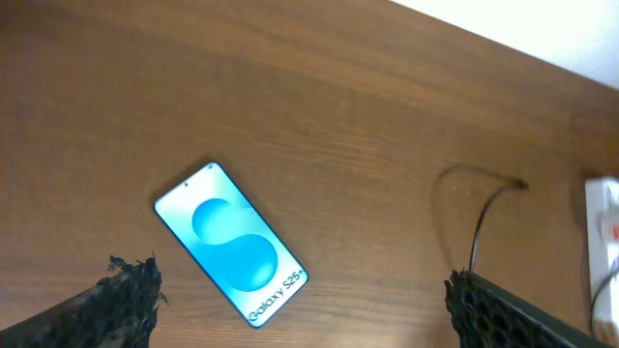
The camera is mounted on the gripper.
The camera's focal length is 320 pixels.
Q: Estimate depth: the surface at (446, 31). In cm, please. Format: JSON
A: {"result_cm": 46.5}
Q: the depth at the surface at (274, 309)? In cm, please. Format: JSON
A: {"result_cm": 31.3}
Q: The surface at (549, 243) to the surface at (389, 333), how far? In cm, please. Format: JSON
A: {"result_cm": 29.6}
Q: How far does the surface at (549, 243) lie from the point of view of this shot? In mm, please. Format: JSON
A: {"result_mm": 461}
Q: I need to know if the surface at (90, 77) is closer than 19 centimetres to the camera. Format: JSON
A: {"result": false}
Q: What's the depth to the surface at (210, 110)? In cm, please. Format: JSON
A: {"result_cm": 33.5}
